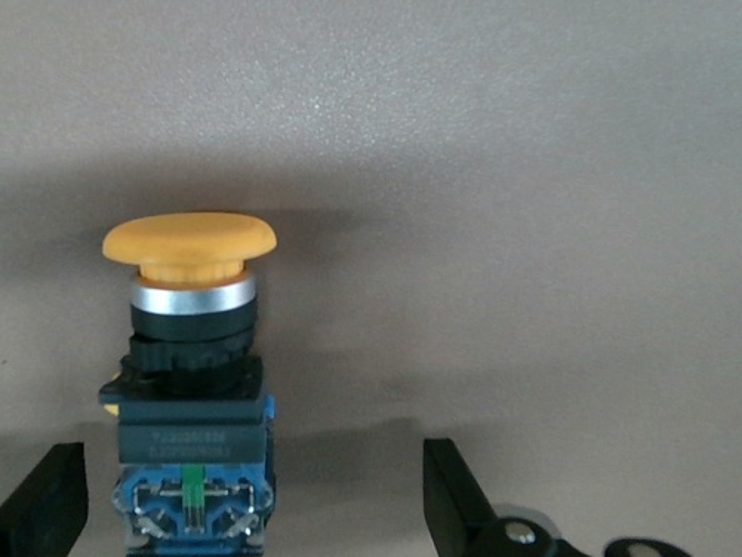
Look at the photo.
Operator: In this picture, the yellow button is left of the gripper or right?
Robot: Left
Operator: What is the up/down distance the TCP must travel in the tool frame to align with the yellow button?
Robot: Up by 6.2 cm
